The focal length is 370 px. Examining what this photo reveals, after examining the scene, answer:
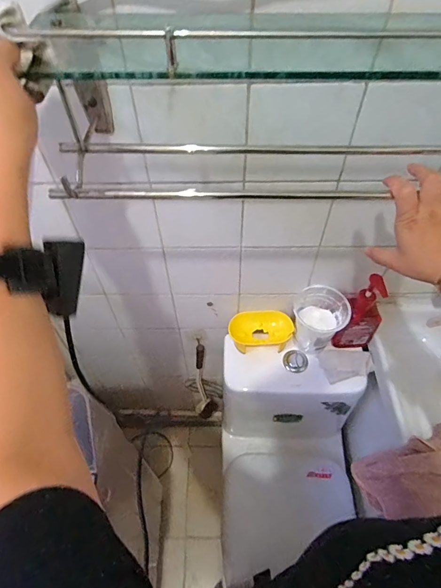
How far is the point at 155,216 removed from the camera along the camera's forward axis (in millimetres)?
670

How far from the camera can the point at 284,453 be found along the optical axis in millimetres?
1079

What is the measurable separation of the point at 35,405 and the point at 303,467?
3.218ft

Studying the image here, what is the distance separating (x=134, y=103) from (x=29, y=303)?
34.9cm

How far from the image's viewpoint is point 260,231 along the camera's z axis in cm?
70.3

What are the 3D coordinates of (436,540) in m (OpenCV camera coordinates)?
(0.162, 0.185, 0.276)

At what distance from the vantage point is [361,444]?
1044 mm

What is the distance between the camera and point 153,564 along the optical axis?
1187 millimetres

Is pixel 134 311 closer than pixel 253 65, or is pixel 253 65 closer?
pixel 253 65

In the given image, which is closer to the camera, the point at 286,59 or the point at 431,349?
the point at 286,59

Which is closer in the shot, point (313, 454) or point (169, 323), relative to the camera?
point (169, 323)

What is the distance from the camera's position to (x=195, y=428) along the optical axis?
1.551 metres

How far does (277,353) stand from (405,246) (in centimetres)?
50.7

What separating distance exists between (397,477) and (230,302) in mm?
488

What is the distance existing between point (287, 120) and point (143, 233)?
33.2 cm

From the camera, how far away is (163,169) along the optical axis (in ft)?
1.934

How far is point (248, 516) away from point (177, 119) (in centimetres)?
99.3

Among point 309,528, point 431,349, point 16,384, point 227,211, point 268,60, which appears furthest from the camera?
point 309,528

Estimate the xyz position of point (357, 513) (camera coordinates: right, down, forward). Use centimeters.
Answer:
(37.2, 59.5, 99.8)

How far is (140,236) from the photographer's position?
2.322 ft

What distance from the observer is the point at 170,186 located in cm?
60.8

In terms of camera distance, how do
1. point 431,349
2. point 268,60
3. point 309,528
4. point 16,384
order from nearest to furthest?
point 16,384 < point 268,60 < point 431,349 < point 309,528

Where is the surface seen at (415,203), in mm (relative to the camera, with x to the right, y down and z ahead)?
(224, -104, 423)
